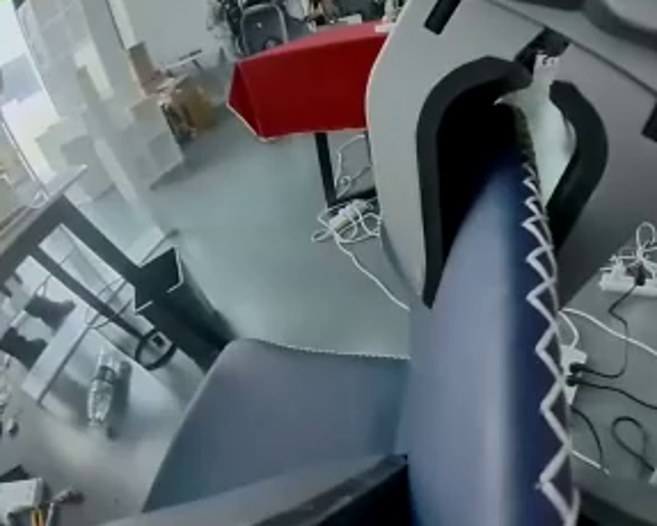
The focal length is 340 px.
Compute the depth difference, the point at x=179, y=195 minus the point at x=287, y=195. I need it in cm. Tell me briefly. Answer: Depth difference is 54 centimeters.
Distance of the point at x=623, y=447 from the lens, in cm? Tell me briefly. Answer: Approximately 59 centimeters.
Does the camera see the point at x=614, y=426 from a shorter distance than the point at x=369, y=277? Answer: yes
Tell me how far into the scene the point at x=408, y=236 sits, measured from the camera. I need it in cm. Tell me briefly. Answer: Roughly 12 centimeters.
